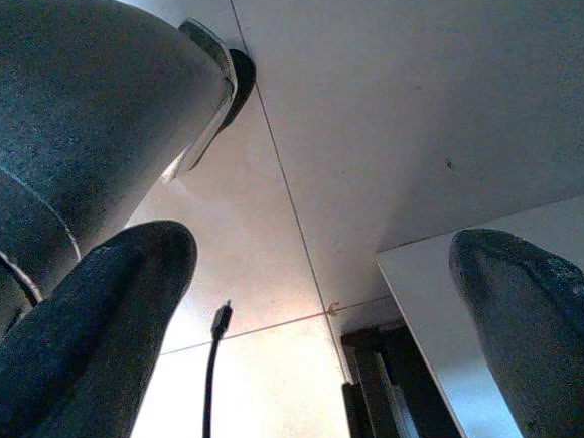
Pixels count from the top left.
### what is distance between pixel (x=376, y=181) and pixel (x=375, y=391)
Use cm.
31.5 cm

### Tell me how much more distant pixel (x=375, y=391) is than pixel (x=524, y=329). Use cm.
53.5 cm

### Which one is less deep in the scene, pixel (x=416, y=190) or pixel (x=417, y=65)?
pixel (x=417, y=65)

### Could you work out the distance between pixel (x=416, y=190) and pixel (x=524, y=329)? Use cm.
59.6 cm

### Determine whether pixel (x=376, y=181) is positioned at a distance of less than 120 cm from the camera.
yes

